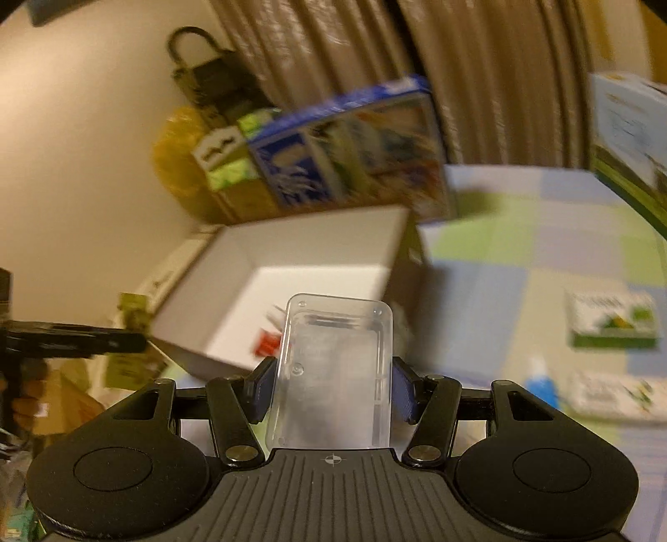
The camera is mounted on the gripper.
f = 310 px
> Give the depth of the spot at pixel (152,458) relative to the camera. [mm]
Around 49 mm.
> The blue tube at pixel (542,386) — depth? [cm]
I'd estimate 23.4 cm.
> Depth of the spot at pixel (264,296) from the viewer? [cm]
Somewhere near 53.4 cm.
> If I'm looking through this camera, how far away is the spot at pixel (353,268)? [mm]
That's 492 mm.
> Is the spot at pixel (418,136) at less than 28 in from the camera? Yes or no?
yes
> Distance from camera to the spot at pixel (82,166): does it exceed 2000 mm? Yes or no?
no
